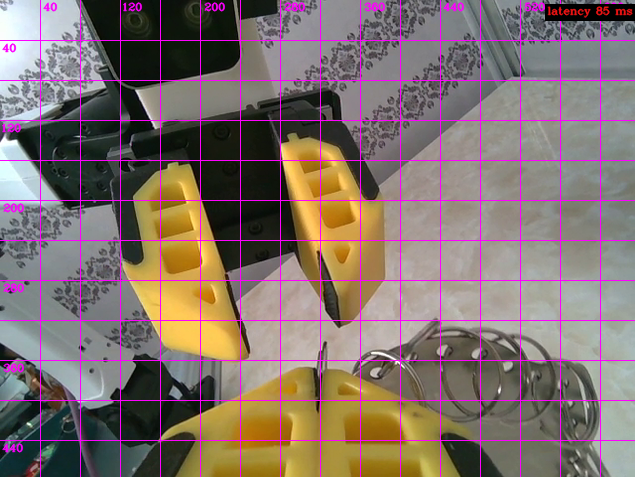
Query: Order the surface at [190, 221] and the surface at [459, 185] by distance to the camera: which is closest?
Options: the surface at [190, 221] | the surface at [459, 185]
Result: the surface at [190, 221]
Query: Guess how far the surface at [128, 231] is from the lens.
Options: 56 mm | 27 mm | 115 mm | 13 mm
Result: 115 mm
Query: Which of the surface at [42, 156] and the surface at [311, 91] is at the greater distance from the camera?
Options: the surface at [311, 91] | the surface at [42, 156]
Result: the surface at [42, 156]
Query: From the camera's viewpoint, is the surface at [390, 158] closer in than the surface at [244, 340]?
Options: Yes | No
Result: No
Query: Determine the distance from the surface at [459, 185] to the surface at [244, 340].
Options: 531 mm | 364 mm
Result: 531 mm
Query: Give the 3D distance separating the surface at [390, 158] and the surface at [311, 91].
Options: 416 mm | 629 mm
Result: 629 mm
